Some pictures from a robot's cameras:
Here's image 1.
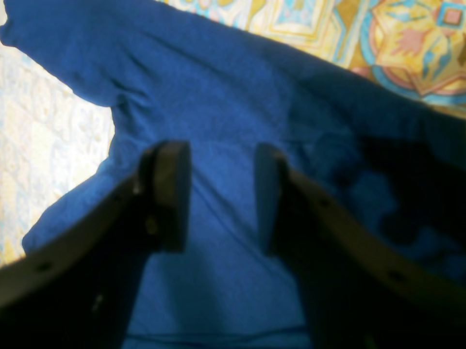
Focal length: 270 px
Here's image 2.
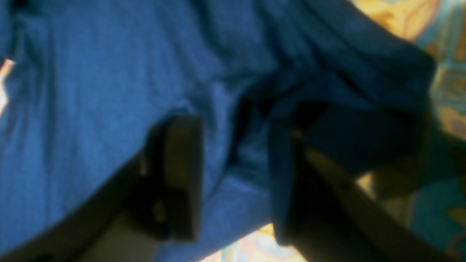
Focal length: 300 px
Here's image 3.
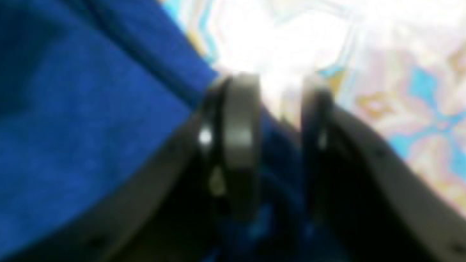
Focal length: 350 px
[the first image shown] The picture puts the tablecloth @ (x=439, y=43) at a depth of 0.150 m.
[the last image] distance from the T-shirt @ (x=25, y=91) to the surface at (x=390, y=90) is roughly 0.180 m
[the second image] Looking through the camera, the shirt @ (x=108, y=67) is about 0.266 m away.
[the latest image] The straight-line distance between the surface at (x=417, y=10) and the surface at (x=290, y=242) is 0.122 m.
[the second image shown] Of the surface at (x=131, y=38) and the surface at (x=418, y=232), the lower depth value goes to the surface at (x=418, y=232).
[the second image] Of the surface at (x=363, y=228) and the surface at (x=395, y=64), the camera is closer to the surface at (x=363, y=228).
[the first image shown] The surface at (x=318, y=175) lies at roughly 0.189 m from the camera.
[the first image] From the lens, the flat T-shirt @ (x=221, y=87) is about 0.229 m away.
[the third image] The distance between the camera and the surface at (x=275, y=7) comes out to 0.164 m.
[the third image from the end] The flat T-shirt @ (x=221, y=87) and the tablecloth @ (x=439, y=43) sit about 0.146 m from each other.
